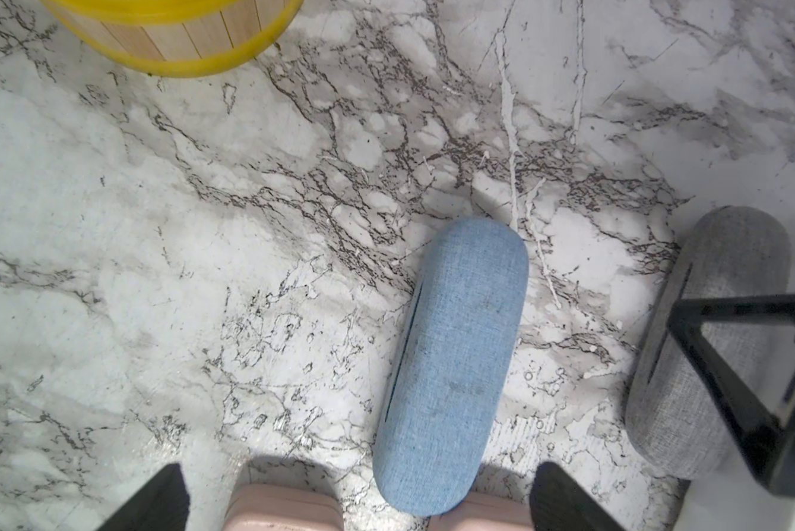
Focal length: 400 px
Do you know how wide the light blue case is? Approx. 6.0 cm.
